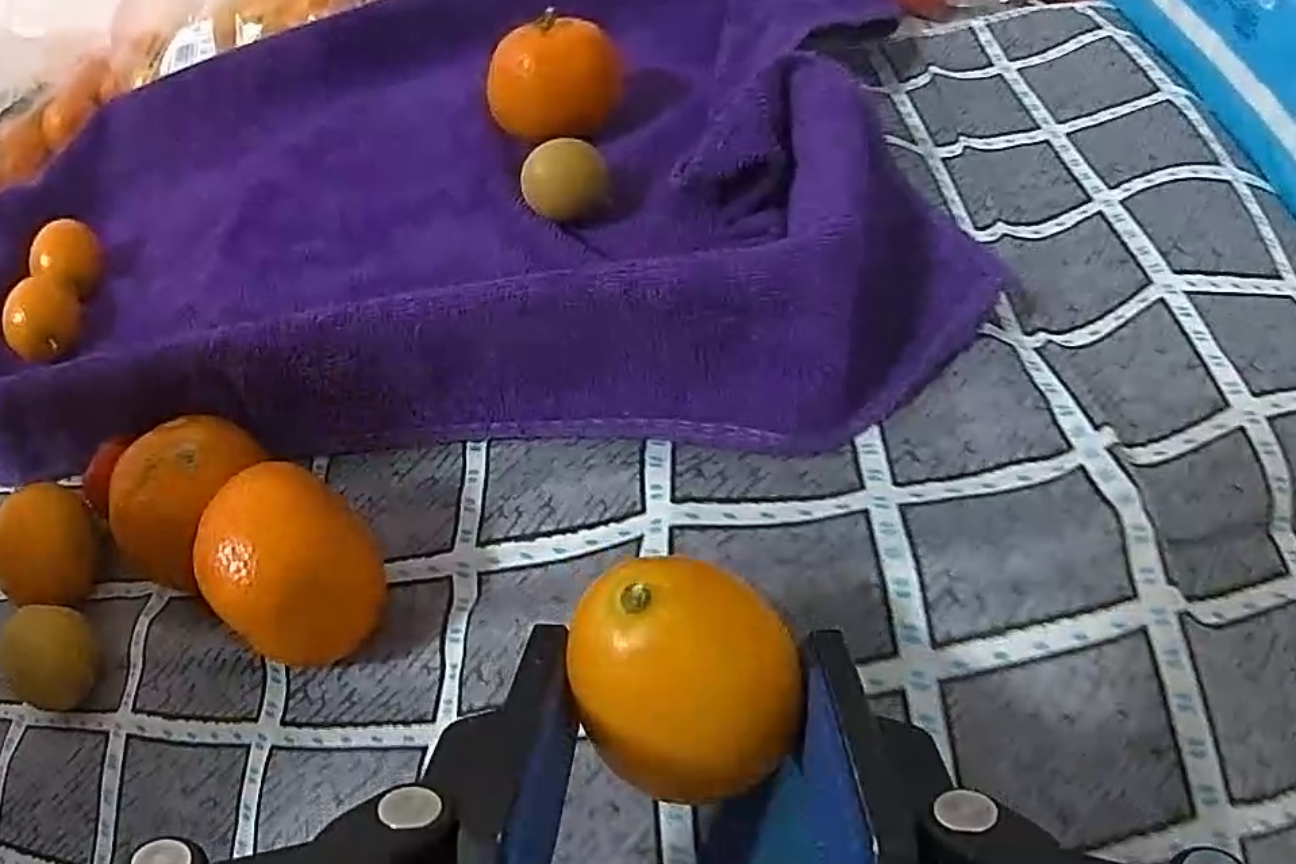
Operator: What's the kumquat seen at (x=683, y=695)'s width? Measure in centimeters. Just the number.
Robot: 3.0
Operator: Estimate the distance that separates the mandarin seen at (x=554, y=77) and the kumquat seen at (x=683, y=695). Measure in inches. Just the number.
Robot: 7.7
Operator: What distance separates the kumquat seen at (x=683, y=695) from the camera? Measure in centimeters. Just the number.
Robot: 9.9
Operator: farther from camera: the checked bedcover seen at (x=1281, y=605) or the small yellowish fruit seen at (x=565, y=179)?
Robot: small yellowish fruit
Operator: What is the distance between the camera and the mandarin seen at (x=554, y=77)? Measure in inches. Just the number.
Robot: 9.0
